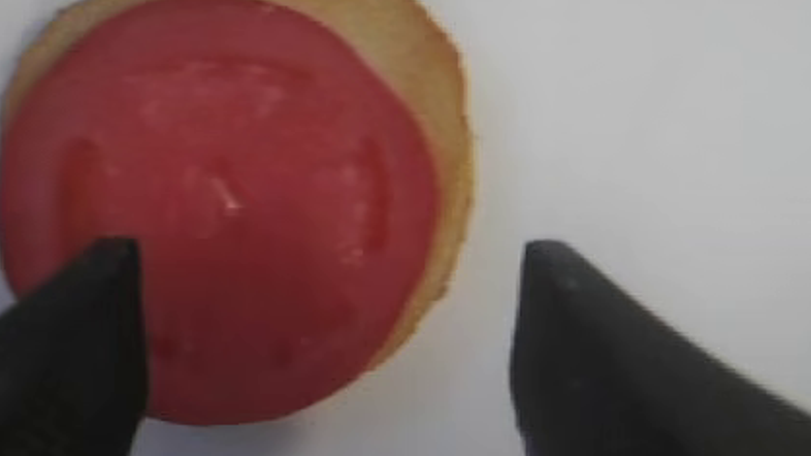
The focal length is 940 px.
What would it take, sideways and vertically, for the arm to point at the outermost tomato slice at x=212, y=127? left by 2.2 cm and up by 0.3 cm
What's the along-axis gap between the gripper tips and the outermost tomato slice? approx. 5.5 cm
